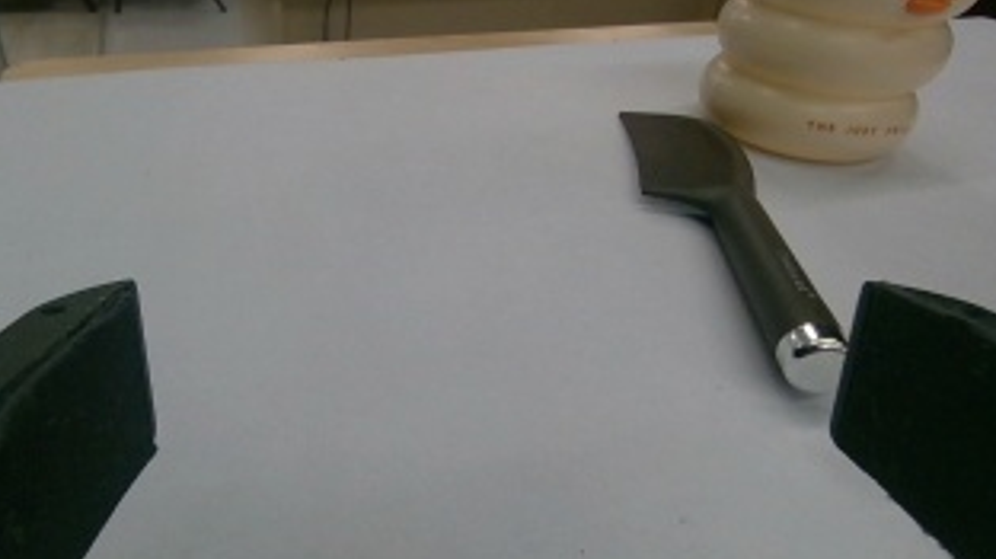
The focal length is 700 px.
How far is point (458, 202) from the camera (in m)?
0.287
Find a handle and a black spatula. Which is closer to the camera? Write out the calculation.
Handle: pixel (796, 321), depth ≈ 20.2 cm
Black spatula: pixel (694, 158), depth ≈ 31.7 cm
Depths: 20.2 < 31.7
Closer to the camera: handle
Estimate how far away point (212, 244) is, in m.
0.252
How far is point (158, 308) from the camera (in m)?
0.220
